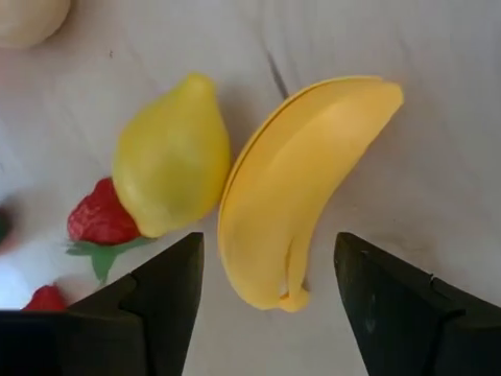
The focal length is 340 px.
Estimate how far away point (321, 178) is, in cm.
10.5
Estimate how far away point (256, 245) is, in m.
0.111
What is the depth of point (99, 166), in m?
0.168
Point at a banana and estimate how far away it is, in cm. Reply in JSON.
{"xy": [303, 151], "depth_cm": 10.3}
